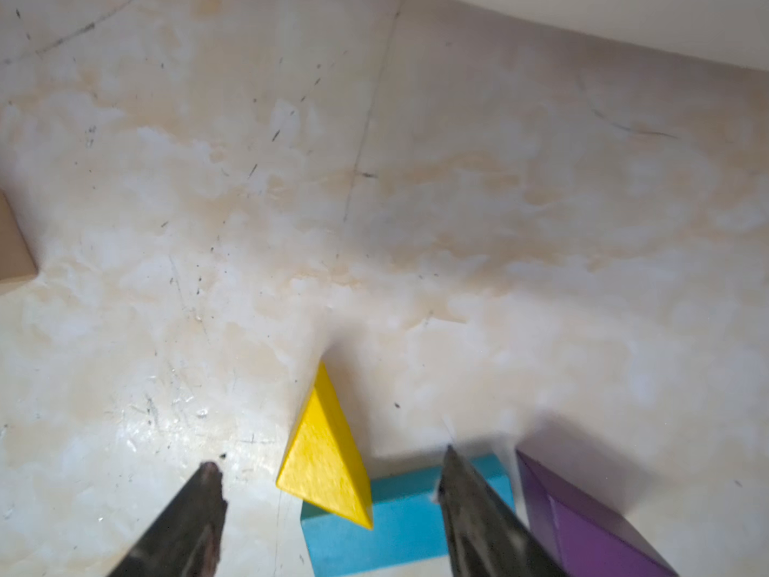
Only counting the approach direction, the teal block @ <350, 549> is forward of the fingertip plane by 2.9 cm.
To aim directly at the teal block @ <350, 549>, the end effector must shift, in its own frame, down.
